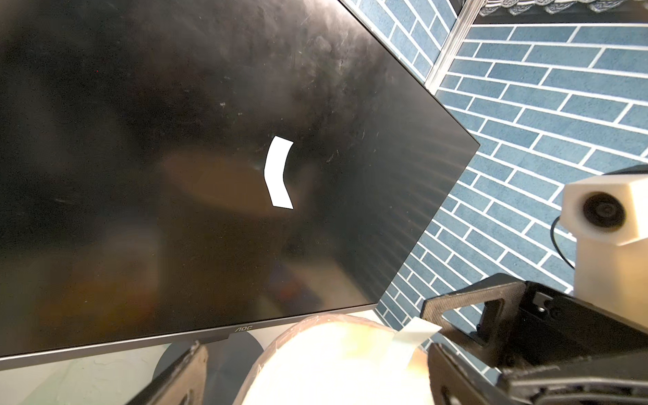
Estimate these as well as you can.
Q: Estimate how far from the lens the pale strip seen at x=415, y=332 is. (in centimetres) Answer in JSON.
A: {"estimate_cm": 14.4}
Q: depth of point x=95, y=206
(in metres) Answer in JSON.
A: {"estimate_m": 0.165}
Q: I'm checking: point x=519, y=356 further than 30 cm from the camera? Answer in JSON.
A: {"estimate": false}
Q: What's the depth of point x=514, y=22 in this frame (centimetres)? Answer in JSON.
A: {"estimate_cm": 59.9}
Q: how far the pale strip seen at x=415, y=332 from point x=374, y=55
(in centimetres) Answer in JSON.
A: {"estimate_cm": 21.9}
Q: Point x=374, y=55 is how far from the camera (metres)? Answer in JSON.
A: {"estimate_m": 0.222}
